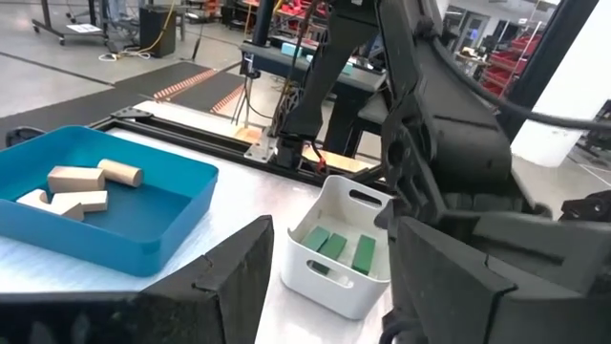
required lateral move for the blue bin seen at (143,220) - left
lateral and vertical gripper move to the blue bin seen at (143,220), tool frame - left 24.4 cm, then down 15.4 cm
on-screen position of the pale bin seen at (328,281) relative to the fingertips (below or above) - below
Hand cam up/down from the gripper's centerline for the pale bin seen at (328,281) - down
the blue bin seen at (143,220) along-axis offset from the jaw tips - 29.0 cm
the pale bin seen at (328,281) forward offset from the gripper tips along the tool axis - 19.8 cm
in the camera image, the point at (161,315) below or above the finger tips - below
